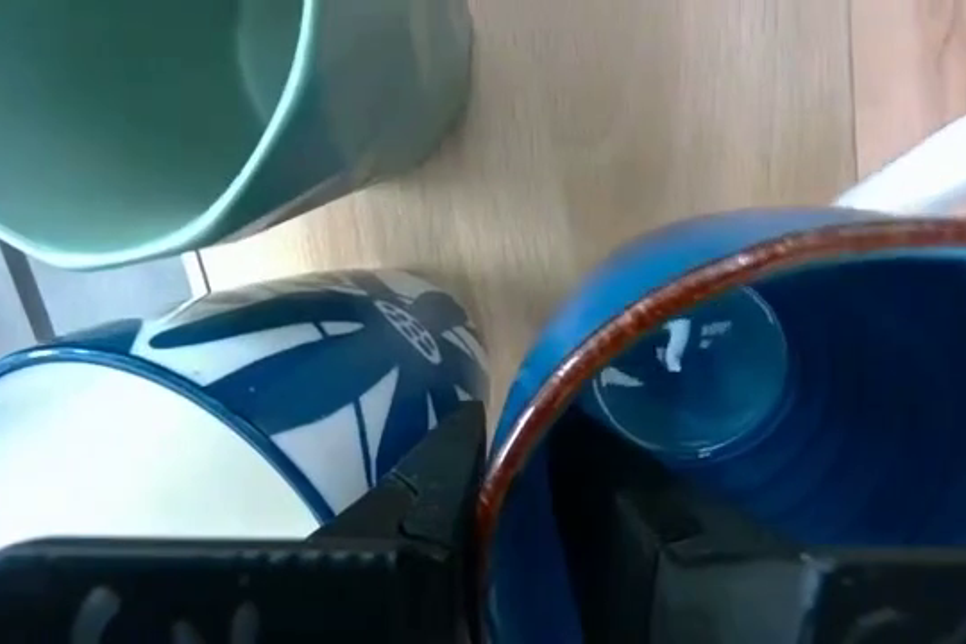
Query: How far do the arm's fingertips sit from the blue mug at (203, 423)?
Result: 56 millimeters
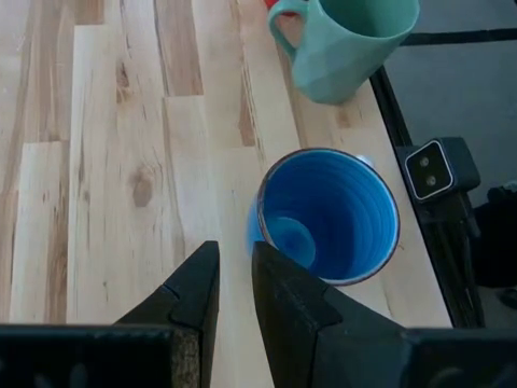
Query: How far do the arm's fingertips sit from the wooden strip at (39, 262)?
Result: 236 millimeters
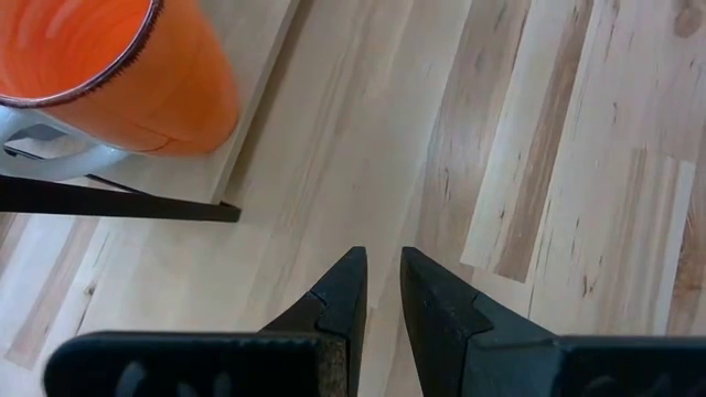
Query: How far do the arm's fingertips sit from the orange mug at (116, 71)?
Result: 114 millimeters
